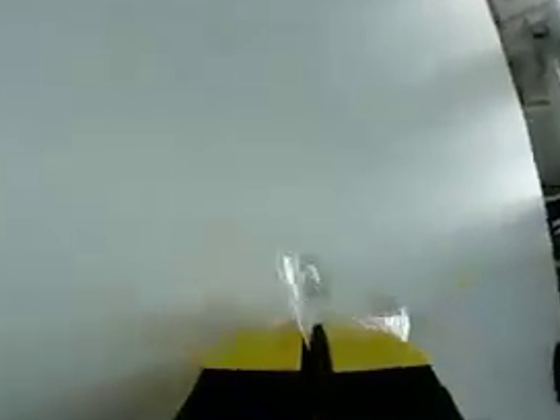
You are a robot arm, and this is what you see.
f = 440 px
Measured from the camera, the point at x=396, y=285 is 24.1 cm away.
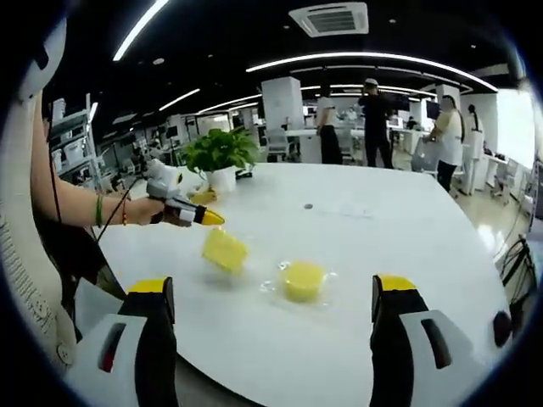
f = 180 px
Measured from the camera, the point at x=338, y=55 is 280.5 cm away.
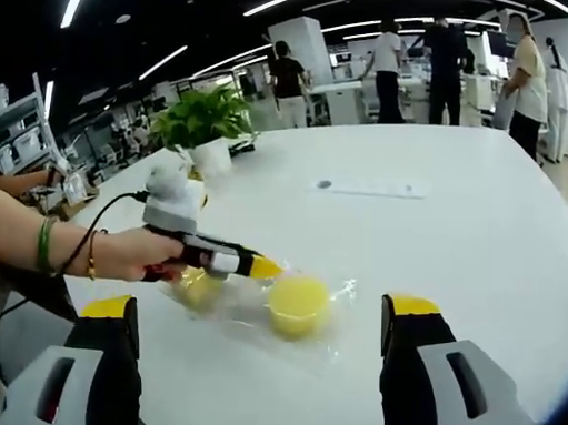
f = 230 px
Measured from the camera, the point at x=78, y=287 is 39.8 cm away.
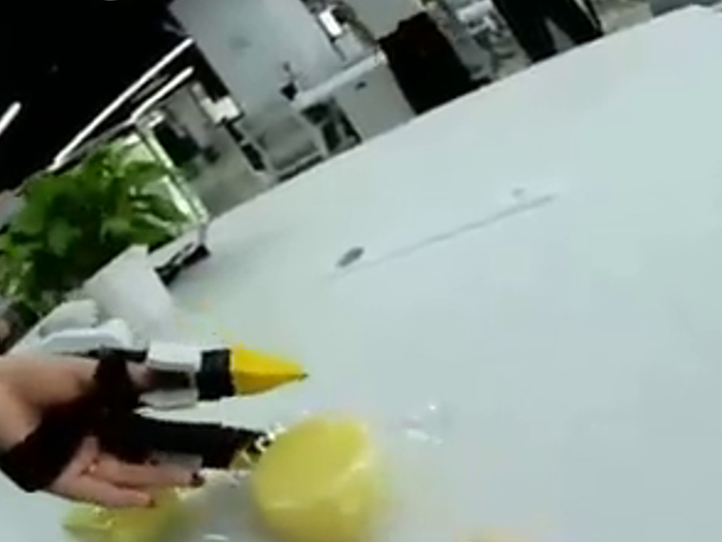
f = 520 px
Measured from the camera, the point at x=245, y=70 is 520.8 cm away.
